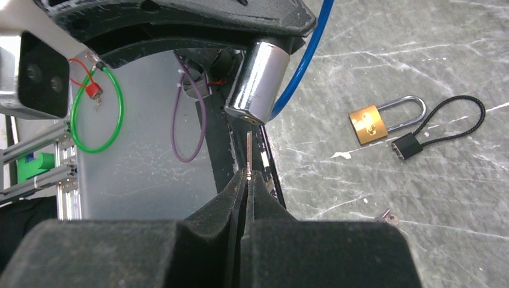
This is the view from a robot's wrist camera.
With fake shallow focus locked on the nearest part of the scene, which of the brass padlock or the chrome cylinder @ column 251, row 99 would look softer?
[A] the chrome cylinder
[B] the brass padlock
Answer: B
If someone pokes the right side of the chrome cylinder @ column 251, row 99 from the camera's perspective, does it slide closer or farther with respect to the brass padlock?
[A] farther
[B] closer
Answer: A
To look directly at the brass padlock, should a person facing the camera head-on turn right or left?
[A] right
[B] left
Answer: B
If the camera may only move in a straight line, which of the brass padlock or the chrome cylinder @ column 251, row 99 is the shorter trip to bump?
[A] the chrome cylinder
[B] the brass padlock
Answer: A
